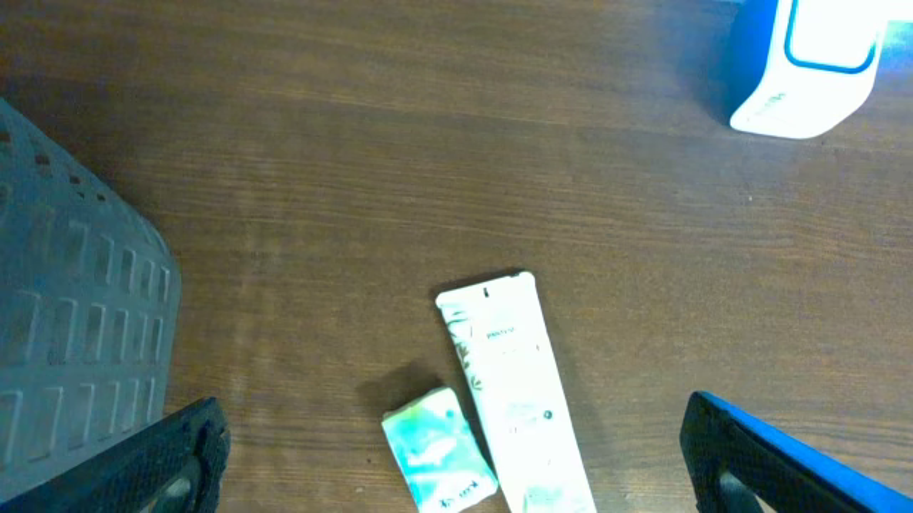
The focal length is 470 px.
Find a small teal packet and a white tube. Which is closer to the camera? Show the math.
Small teal packet: at (445, 469), depth: about 30.1 cm
White tube: at (490, 311), depth: about 33.4 cm
Compare the depths: 30.1 < 33.4
Closer: small teal packet
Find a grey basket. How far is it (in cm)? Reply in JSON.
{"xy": [90, 277], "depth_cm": 21.4}
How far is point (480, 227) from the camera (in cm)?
37.1
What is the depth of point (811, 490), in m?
0.06
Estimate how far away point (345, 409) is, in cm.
33.0
